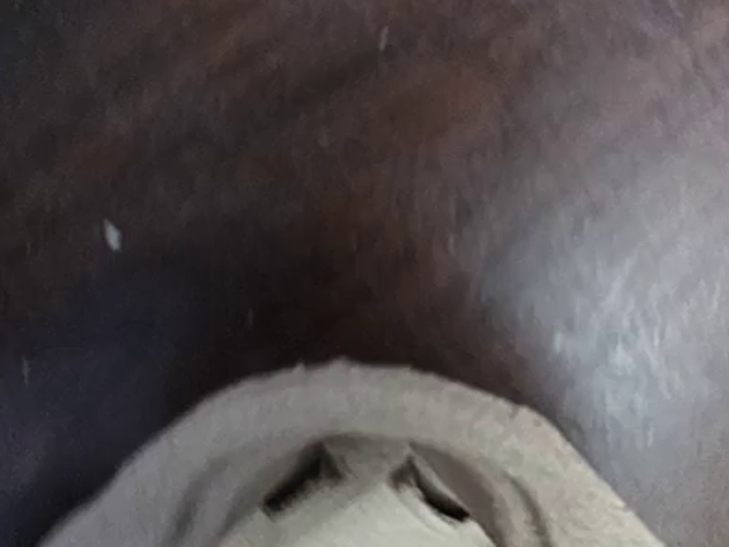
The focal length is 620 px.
Question: distance from camera to pixel (213, 135)?
Answer: 4.3 inches.

Question: the depth at pixel (350, 374)?
Answer: 4.7 inches.

Question: How far is pixel (350, 374) located from pixel (234, 398)?
Answer: 1.0 inches.

Question: Less than 6 inches from the camera: is that where pixel (234, 398) is? Answer yes or no.
Answer: Yes.

Question: Which one is closer to the lens, pixel (235, 217) or pixel (8, 540), in this image?
Answer: Pixel (235, 217).

Question: camera to pixel (554, 377) distance pls
Answer: 4.6 inches.

Question: Q: distance between pixel (235, 217) and pixel (554, 377)?
Answer: 2.7 inches.

Question: Find the depth of pixel (702, 121).
Answer: 4.1 inches.

